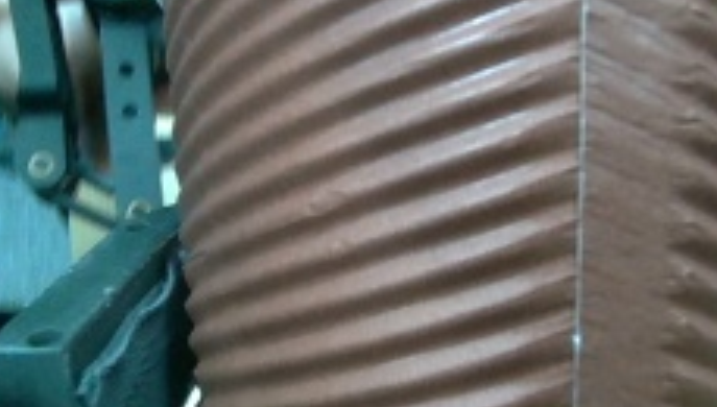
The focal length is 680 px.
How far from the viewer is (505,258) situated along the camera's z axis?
5.2 cm

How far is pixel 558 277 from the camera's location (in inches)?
2.05

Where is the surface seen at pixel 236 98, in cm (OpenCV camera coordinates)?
(-1.1, -0.9, 6.2)

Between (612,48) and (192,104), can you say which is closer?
(612,48)

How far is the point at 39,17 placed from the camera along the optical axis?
0.159m

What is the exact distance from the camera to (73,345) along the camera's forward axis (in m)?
0.066

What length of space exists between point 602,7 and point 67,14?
0.494 feet

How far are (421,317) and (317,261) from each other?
0.010 metres

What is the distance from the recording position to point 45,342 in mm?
67

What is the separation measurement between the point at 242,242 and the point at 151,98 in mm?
107

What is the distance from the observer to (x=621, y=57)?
0.050 metres

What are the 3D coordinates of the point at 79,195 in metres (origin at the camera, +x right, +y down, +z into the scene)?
(-0.064, -0.002, 0.163)

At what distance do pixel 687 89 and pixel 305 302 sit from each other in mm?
36

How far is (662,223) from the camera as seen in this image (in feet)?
0.171

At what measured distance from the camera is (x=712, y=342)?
0.055 metres

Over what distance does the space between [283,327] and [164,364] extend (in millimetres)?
26

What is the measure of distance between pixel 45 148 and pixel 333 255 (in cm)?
12.4

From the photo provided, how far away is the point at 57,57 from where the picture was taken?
16.0 centimetres

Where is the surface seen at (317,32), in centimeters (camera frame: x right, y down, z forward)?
(-0.3, -1.4, 5.7)
